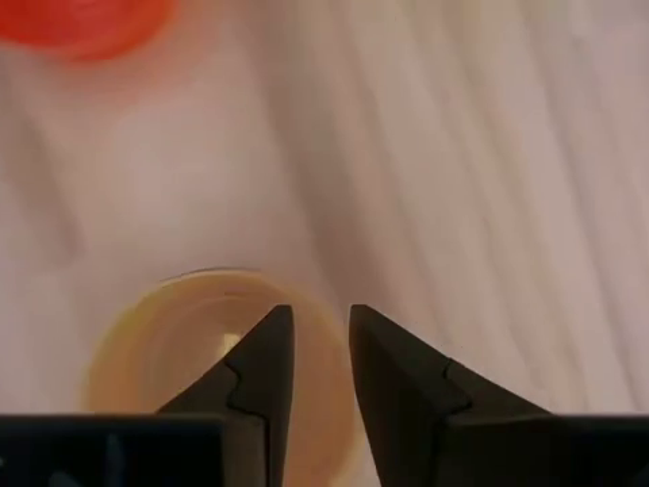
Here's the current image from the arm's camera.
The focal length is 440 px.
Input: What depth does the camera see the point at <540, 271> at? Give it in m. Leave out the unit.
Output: 0.252
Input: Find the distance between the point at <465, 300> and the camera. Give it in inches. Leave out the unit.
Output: 9.6
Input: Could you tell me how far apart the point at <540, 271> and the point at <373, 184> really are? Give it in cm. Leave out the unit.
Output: 10.6
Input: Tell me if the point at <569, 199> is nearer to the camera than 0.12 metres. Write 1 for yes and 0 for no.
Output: 0
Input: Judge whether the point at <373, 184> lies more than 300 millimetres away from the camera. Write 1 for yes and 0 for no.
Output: 0
